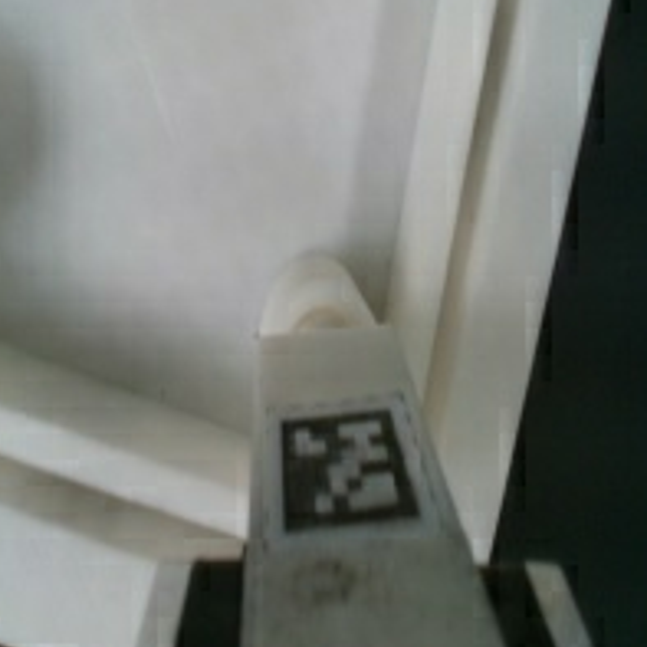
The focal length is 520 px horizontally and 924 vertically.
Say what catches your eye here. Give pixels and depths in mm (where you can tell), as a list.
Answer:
- panel [146, 192]: 142 mm
- leg [346, 454]

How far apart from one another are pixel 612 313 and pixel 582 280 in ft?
0.041

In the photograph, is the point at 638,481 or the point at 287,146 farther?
the point at 638,481

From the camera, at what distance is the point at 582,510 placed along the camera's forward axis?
17.4 centimetres

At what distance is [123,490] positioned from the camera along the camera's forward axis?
126mm

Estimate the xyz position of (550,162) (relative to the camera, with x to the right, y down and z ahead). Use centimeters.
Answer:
(5.6, -2.2, 12.9)

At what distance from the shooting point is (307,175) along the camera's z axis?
14.7cm

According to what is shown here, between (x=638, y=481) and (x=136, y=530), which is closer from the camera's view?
(x=136, y=530)

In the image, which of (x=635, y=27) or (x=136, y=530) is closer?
(x=136, y=530)

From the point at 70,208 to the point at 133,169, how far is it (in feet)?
0.058

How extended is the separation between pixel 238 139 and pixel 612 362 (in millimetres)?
125

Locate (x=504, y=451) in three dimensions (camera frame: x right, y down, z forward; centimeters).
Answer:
(4.8, 1.9, 13.7)

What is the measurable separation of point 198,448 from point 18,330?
5.3cm

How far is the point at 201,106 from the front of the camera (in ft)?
0.464

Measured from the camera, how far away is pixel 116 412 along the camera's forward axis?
0.453ft

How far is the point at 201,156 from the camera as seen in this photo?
143 millimetres

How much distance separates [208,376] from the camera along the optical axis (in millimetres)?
150

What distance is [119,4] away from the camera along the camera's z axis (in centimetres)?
13.6
